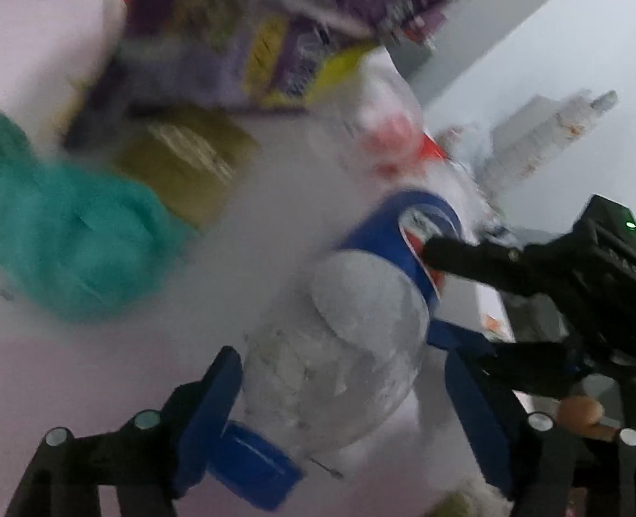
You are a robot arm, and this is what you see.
> Pixel (x=229, y=76) vs the olive packet, which is nearer the lens? Tell me briefly.
The olive packet is the nearer one.
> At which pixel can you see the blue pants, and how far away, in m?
I can't tell, because I don't see any blue pants.
> Locate the teal crumpled bag and estimate the distance from the camera (m).
(x=63, y=239), 0.090 m
> Checking: how far is pixel (x=574, y=203) from my camera right now? Tell me briefly.
Estimated at 1.306 m.
> Please report the distance between the lens and pixel (x=570, y=167). Tell me briefly.
I'd say 1.297 m.
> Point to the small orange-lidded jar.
I can't find the small orange-lidded jar in this picture.
